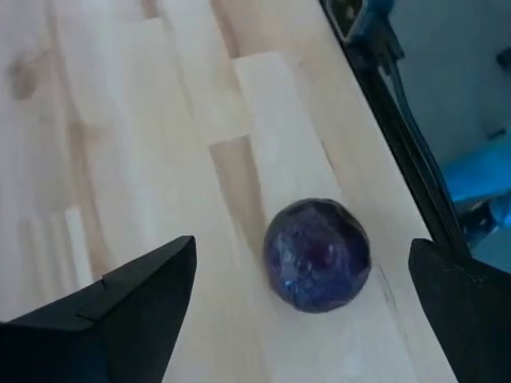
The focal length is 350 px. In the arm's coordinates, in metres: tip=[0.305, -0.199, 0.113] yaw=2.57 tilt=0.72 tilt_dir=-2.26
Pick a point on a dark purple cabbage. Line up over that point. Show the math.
Dark purple cabbage: pixel (315, 250)
Going straight down, the gripper lands at: (283, 284)
Offset right in the picture ≈ 0.014 m
Offset up in the picture ≈ 0.016 m
Picture right, in the arm's axes = (cos(yaw), sin(yaw)) = (cos(2.57), sin(2.57)) = (-0.841, 0.541)
Picture up, in the arm's axes = (-sin(yaw), cos(yaw)) = (-0.541, -0.841)
Move = offset right * picture right + offset up * picture up = 0.014 * (-0.841, 0.541) + 0.016 * (-0.541, -0.841) = (-0.020, -0.006) m
New position = tip + move = (0.305, -0.199) + (-0.020, -0.006) = (0.285, -0.205) m
Distance to move = sqrt((-0.020)^2 + (-0.006)^2) = 0.021 m
Already lined up (within 0.02 m)? 0.021 >= 0.02, so no
